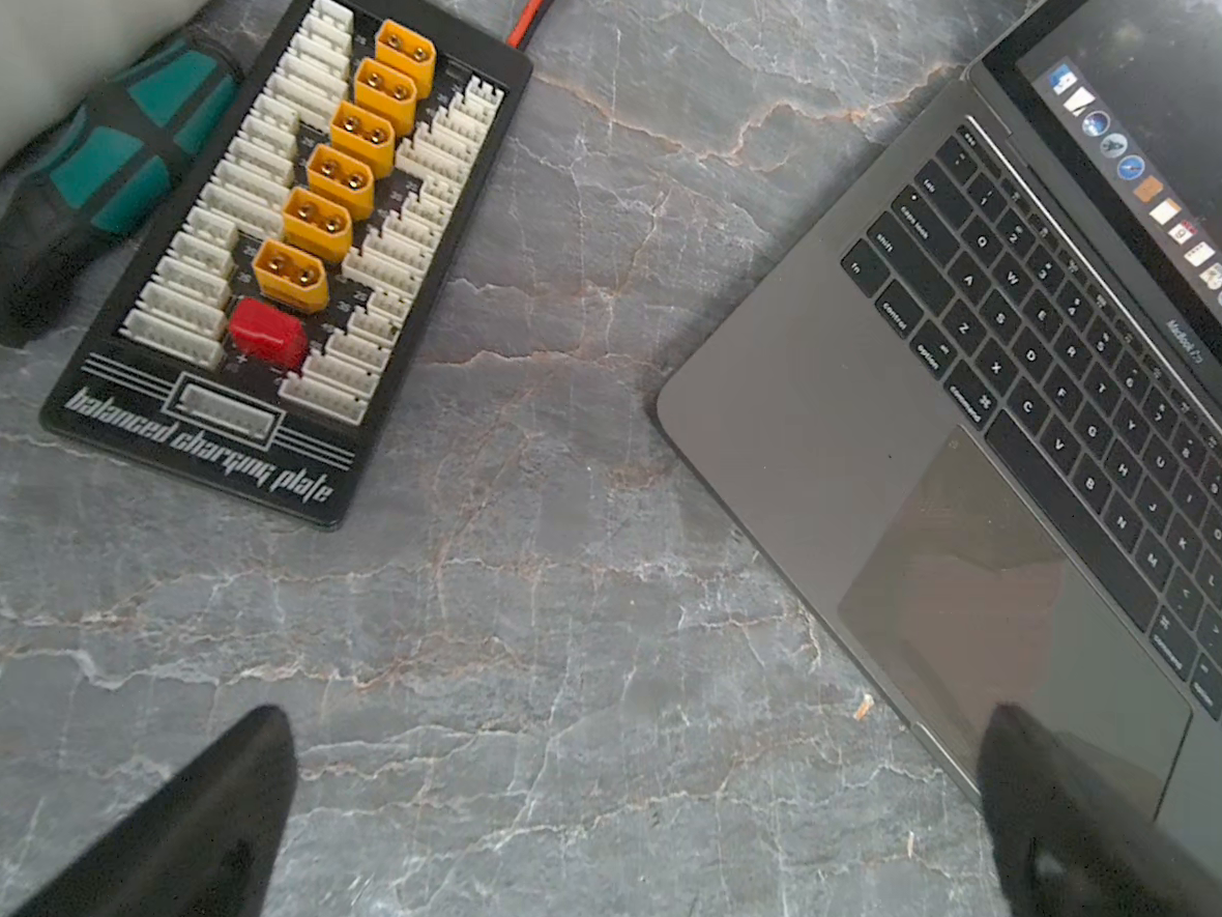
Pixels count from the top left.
Input: Would the connector board @ (243, 357) be cut away before the middle if you cropped the photo bit by bit from its left side?
Output: yes
Input: I want a half-size crop that excludes the connector board @ (243, 357). Which half do I discard, right or left?
Output: left
